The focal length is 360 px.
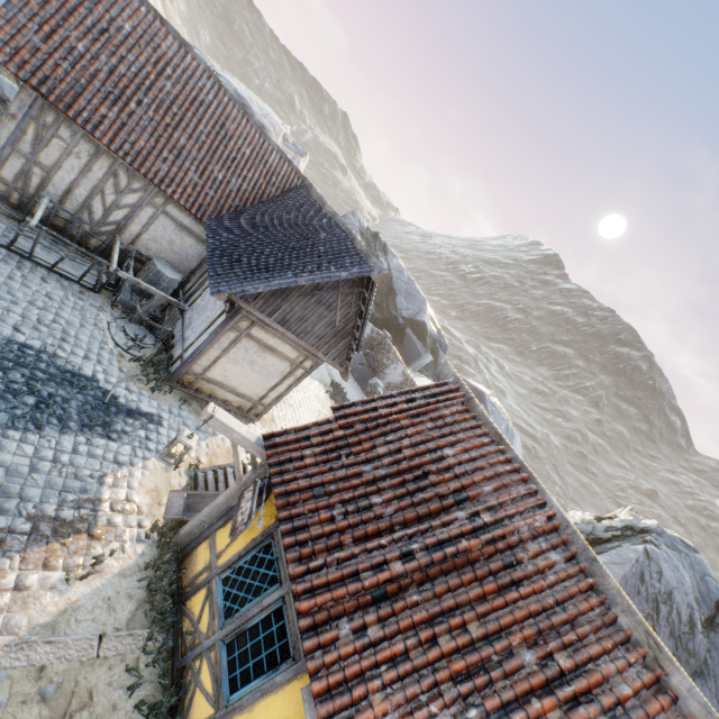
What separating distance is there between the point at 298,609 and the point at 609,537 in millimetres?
10220

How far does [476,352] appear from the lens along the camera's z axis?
209 feet

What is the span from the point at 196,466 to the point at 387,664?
5.93 meters

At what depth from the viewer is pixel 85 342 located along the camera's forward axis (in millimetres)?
8281

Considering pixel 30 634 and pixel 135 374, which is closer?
pixel 30 634

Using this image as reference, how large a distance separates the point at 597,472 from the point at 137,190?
6712 cm

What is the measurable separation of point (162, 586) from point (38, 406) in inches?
154

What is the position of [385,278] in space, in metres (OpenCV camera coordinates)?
(0.63, -1.95, 8.61)

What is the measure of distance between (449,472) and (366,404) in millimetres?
1814

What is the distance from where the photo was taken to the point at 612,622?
4.27 m

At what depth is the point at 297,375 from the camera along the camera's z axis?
1082 cm

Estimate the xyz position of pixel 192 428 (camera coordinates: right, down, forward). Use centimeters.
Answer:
(-421, 174, 906)

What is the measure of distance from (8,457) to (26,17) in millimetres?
9500

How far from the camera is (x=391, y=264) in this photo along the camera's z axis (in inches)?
1147

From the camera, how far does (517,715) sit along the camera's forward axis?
3699 millimetres

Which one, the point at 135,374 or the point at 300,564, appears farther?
the point at 135,374

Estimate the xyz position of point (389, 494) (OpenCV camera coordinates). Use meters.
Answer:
(0.44, 2.01, 5.34)

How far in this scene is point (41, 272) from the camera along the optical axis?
28.3ft

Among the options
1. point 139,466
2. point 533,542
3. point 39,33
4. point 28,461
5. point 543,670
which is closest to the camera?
point 543,670

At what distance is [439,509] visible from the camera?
5203mm

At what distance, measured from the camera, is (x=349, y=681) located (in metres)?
3.77

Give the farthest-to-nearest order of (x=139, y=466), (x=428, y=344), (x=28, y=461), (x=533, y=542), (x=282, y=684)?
1. (x=428, y=344)
2. (x=139, y=466)
3. (x=28, y=461)
4. (x=533, y=542)
5. (x=282, y=684)

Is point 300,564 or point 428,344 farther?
point 428,344
